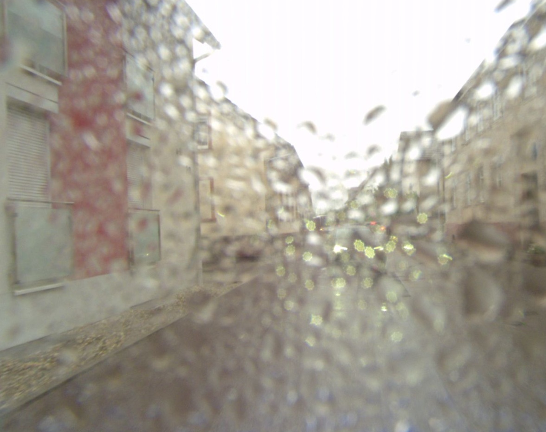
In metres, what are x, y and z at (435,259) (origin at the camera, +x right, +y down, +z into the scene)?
(6.21, 1.64, 15.36)

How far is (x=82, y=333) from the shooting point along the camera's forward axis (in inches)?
265

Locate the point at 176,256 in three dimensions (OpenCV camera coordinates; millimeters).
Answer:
(-2113, 923, 9802)

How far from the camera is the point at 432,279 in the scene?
34.7 feet

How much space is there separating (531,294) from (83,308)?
26.4ft

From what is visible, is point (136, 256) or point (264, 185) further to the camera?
point (264, 185)

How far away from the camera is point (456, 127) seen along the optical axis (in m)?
21.0

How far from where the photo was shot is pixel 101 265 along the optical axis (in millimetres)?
7270

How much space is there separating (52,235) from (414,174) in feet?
111

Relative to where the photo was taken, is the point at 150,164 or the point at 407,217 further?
the point at 407,217

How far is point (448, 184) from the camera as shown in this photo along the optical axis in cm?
2265

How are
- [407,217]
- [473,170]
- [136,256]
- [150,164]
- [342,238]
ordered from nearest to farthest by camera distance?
[136,256]
[150,164]
[342,238]
[473,170]
[407,217]

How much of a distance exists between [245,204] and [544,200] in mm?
12222

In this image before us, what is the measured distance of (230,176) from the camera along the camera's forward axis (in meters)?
19.7

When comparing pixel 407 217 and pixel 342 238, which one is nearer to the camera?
pixel 342 238

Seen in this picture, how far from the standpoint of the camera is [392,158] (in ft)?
143

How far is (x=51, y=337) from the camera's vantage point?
20.1 ft

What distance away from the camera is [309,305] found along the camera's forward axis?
8326 millimetres

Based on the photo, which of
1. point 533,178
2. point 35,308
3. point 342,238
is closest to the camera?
point 35,308

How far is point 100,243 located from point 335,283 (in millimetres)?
6011

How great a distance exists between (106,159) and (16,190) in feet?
5.93

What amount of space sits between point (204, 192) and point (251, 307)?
12.1m

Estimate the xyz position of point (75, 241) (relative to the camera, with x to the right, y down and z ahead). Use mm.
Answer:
(-2899, 391, 6703)
